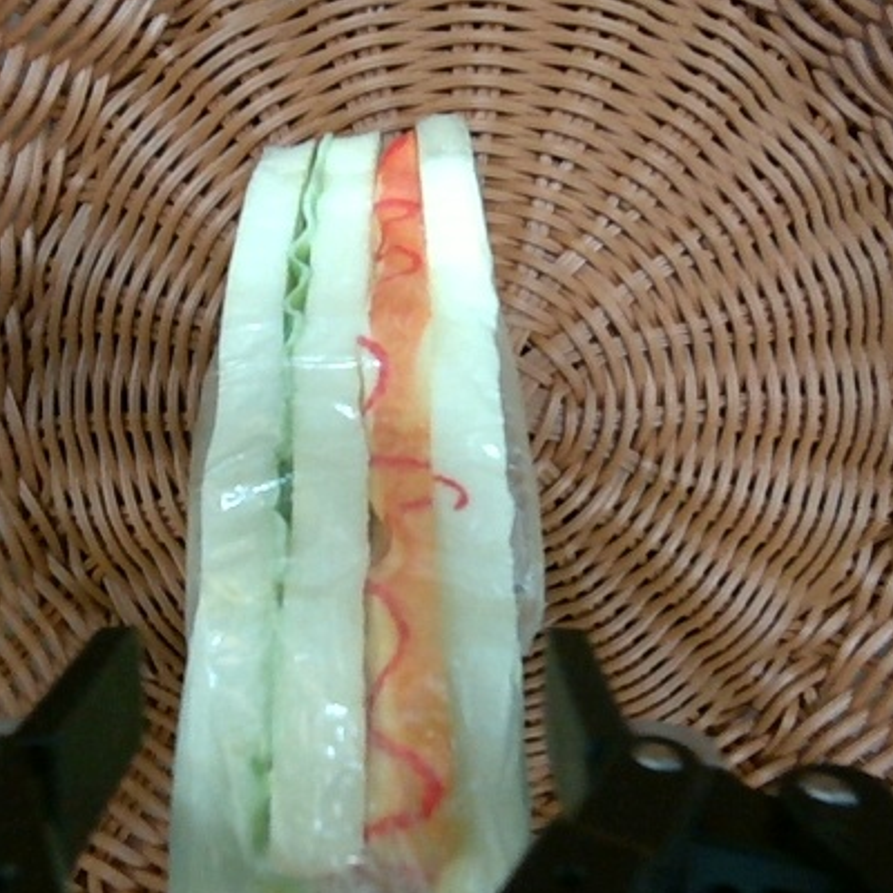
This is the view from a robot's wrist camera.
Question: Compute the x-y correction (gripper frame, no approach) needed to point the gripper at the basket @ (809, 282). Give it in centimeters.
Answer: 10.6 cm right and 6.8 cm up

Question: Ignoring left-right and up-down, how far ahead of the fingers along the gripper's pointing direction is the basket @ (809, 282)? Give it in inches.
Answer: About 2.0 in

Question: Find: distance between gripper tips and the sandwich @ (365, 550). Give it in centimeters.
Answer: About 4.5 cm

